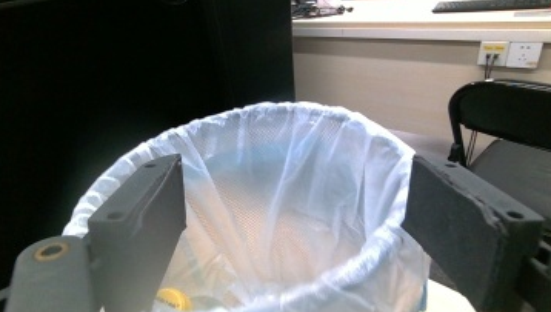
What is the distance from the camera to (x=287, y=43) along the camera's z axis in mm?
1464

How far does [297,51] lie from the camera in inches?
70.68

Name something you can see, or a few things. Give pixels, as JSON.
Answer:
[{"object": "yellow cap", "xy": [171, 300]}]

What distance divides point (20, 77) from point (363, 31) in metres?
1.332

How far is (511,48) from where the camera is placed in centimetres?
121.0

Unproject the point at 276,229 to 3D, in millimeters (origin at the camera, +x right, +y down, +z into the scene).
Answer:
(1, 80, 365)

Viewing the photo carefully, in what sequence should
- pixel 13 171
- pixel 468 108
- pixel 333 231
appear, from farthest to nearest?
pixel 13 171 > pixel 468 108 > pixel 333 231

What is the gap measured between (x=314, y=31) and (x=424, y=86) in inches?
23.14

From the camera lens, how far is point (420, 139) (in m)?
1.635

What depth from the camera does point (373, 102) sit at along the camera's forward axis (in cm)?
168.8

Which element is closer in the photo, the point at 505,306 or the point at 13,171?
the point at 505,306

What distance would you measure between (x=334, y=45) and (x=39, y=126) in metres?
1.293

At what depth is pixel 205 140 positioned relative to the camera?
0.333m

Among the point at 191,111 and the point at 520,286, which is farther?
the point at 191,111

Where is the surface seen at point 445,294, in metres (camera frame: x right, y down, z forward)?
(0.218, 0.178, 0.435)

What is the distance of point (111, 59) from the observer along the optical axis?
117.9 centimetres

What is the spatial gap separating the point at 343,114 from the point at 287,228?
0.461ft

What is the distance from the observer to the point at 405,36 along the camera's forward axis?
1426 millimetres
